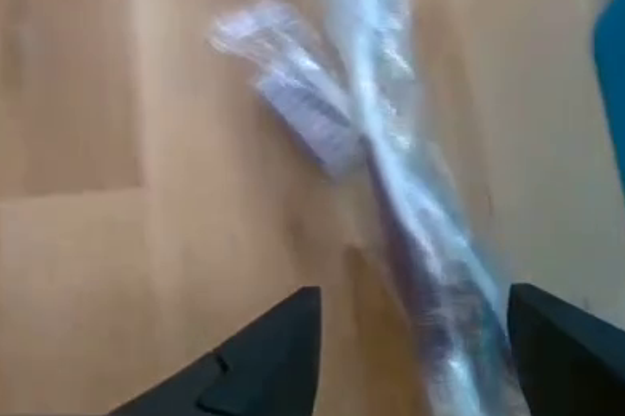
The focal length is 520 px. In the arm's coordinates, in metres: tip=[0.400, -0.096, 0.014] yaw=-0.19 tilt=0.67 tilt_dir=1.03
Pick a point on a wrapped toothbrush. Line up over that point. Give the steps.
Wrapped toothbrush: pixel (403, 231)
Where the gripper would land: (396, 311)
Gap right in the image ≈ 0.001 m
Gap up in the image ≈ 0.020 m
Image right, in the arm's axes = (cos(yaw), sin(yaw)) = (cos(-0.19), sin(-0.19)) = (0.982, -0.189)
Image up, in the arm's axes = (-sin(yaw), cos(yaw)) = (0.189, 0.982)
Move = gap right * image right + gap up * image up = 0.001 * (0.982, -0.189) + 0.020 * (0.189, 0.982) = (0.005, 0.019) m
New position = tip + move = (0.400, -0.096) + (0.005, 0.019) = (0.405, -0.077) m
Length of the move = sqrt(0.005^2 + 0.019^2) = 0.01965 m
Lined up before moving (within 0.02 m)? 0.01965 < 0.02, so yes
